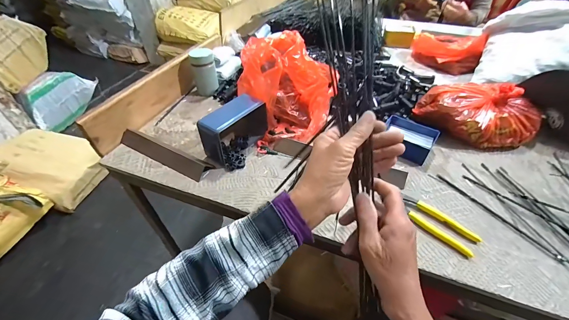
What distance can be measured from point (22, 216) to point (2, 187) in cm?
18.0

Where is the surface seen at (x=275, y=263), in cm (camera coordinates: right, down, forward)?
(-0.9, 10.7, 26.7)

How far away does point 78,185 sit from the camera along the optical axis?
155.0 cm

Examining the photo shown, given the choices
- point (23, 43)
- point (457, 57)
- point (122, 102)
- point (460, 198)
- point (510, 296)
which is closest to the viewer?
point (510, 296)

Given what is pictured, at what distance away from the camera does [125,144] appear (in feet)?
2.031

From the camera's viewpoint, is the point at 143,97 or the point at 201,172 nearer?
the point at 201,172

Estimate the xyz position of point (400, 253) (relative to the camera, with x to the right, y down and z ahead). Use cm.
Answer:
(11.5, 9.2, 25.4)

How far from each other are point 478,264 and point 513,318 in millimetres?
719

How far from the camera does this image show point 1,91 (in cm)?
168.6

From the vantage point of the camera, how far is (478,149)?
2.010ft

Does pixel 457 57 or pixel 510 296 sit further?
pixel 457 57

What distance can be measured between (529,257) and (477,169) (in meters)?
0.204

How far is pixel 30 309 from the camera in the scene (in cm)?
124.7

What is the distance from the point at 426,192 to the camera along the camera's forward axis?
0.509 m

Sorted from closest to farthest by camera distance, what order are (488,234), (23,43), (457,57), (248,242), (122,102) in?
(248,242), (488,234), (122,102), (457,57), (23,43)

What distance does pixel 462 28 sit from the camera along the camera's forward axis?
4.185 ft

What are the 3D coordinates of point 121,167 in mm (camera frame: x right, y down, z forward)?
(-353, 17, 560)

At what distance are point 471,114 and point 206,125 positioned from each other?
584 mm

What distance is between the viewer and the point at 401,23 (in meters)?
1.182

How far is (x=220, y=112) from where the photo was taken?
54.0 centimetres

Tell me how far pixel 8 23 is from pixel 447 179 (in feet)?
8.694

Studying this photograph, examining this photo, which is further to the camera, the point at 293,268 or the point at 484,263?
the point at 293,268

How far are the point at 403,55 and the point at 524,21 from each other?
0.361 meters
